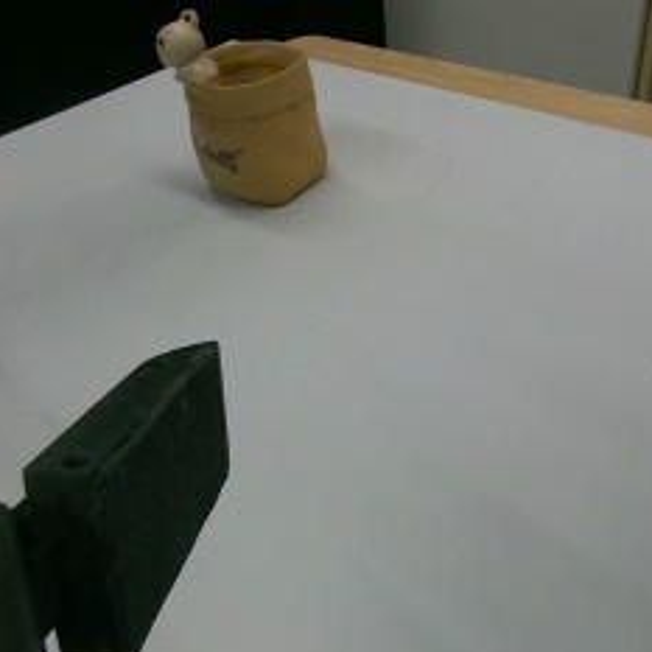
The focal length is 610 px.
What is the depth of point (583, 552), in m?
0.20
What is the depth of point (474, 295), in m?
0.30
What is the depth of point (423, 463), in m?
0.23
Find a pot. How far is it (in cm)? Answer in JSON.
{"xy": [253, 118], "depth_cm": 34.0}
